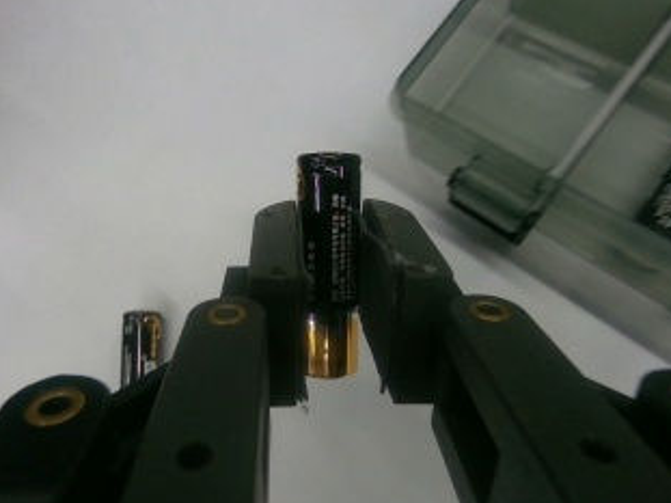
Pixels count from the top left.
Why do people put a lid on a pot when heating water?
The lid traps heat so the water boils sooner.
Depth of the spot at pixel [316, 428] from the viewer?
6 inches
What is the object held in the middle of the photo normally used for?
Powering small electronic devices
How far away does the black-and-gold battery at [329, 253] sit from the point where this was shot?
4 inches
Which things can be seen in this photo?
Batteries, a clear plastic box, black gripper jaws, a white surface
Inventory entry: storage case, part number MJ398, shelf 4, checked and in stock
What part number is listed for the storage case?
MJ398
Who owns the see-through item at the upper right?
The photo can't tell us who owns it.
